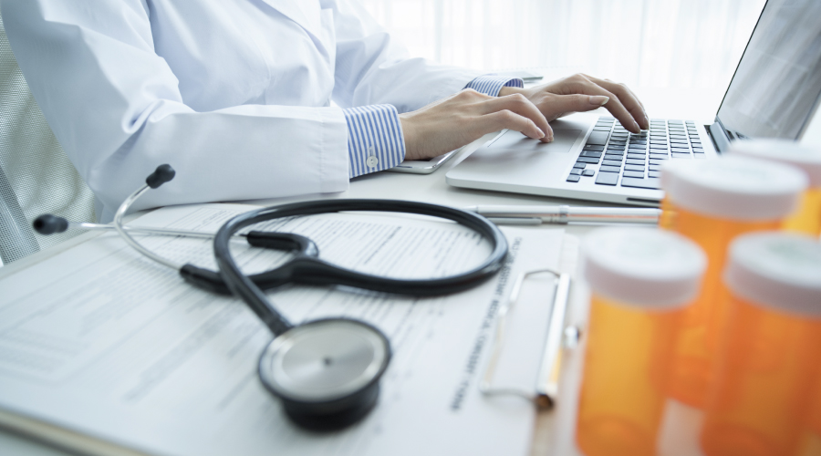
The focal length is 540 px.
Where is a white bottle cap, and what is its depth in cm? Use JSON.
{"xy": [734, 187], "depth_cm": 16.0}
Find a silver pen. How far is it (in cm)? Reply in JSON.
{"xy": [565, 214], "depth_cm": 35.6}
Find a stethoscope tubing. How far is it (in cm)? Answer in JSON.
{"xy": [348, 276], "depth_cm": 26.8}
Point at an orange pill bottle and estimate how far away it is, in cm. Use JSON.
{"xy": [712, 228], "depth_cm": 17.4}
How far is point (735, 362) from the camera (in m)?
0.164
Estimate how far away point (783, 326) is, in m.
0.155
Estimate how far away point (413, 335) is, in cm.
23.8
